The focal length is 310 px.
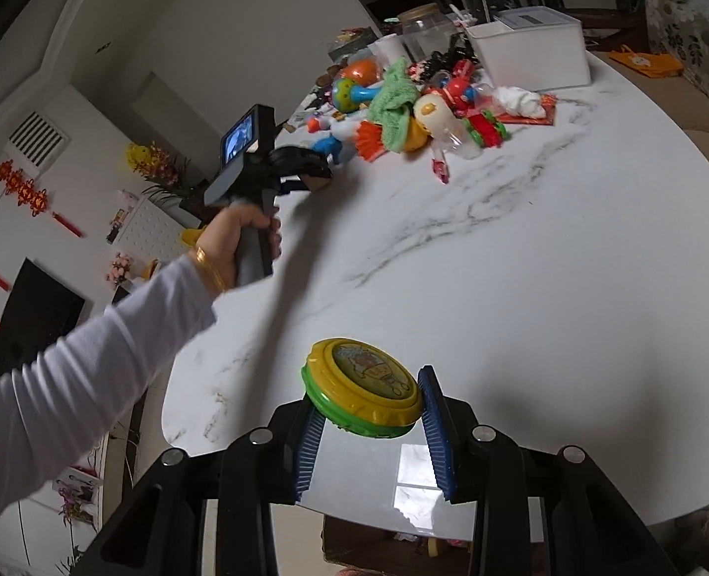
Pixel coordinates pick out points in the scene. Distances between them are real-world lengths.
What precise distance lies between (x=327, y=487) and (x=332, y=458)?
2.7 centimetres

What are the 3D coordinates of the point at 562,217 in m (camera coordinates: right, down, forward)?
(0.178, -0.064, 0.214)

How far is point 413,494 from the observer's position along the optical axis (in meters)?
0.175

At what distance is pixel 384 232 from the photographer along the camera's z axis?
0.320m

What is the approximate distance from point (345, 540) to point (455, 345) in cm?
63.9

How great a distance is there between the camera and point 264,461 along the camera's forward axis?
0.224 ft

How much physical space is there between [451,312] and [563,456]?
178mm

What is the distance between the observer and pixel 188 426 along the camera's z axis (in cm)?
35.1

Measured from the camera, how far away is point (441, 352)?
22.0cm

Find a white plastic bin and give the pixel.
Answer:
[535,54]

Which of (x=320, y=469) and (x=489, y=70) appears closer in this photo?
(x=320, y=469)

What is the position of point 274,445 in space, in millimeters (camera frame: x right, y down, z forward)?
(-22, 43, 74)

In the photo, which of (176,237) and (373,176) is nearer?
(373,176)

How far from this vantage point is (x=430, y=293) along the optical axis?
0.251 metres

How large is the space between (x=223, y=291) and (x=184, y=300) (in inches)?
1.67

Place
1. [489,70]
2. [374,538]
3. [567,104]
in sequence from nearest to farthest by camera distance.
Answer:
[567,104] → [489,70] → [374,538]

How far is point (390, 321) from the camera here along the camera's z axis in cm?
26.0

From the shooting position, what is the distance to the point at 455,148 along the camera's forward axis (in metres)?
0.318
